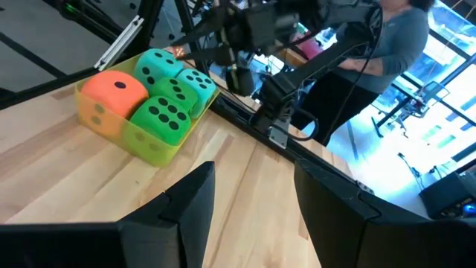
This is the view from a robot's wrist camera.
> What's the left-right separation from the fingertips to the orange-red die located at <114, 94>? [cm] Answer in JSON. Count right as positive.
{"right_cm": -19.6}
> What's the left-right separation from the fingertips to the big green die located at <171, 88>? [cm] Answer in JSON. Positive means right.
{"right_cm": -13.1}
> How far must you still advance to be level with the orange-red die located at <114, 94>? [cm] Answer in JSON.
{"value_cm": 26.7}
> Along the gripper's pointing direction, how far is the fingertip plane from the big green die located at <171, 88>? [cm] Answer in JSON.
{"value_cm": 34.9}
